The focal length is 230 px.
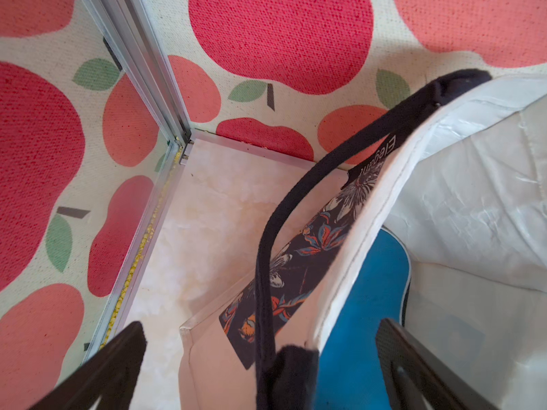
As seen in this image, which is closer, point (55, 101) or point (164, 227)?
point (55, 101)

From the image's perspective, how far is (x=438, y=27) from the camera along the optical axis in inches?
7.93

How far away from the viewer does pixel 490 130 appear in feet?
0.618

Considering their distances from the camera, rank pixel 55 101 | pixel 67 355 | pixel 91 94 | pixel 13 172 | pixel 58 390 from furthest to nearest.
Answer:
1. pixel 67 355
2. pixel 91 94
3. pixel 55 101
4. pixel 13 172
5. pixel 58 390

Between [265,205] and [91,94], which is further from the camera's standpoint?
[265,205]

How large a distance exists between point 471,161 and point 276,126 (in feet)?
0.786

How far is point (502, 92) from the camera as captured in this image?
6.26 inches

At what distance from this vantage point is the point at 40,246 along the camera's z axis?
214 mm

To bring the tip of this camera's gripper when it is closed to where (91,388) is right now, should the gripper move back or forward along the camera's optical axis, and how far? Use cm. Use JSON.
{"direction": "back", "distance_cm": 3.3}

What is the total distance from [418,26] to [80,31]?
311mm

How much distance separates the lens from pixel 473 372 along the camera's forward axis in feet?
0.701

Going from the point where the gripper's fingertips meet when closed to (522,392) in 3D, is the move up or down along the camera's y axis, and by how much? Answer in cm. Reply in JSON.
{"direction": "down", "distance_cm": 7.4}

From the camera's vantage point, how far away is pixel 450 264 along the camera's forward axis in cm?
27.6

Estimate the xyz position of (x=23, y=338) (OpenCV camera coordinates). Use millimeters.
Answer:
(-258, 129, 221)

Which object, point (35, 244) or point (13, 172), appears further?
point (35, 244)

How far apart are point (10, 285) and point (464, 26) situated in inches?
17.58

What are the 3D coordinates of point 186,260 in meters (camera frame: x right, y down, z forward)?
(-0.132, 0.078, 0.337)

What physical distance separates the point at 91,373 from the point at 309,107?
1.039 feet

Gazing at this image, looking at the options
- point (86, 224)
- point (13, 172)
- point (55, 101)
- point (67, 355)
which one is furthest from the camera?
point (67, 355)

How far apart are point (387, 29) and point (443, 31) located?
1.75 inches

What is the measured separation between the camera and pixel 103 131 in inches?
10.33

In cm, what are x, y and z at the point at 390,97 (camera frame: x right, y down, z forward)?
(13.3, -11.6, 27.2)

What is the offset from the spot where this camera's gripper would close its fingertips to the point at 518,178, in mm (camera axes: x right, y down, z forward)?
(185, -67, 85)

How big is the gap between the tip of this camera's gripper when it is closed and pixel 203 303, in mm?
259

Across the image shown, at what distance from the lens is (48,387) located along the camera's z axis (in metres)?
0.272

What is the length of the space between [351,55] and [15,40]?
28.6 centimetres

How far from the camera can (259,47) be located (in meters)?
0.249
